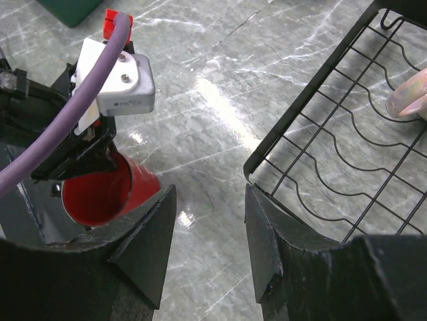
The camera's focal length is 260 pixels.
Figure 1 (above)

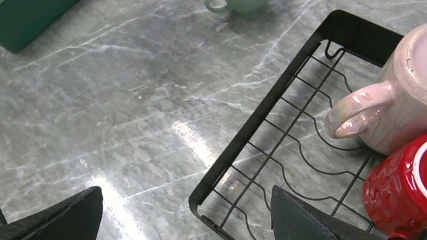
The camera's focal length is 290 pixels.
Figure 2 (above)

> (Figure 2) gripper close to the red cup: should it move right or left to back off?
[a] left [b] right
[a]
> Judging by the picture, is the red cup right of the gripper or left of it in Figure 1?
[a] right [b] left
[b]
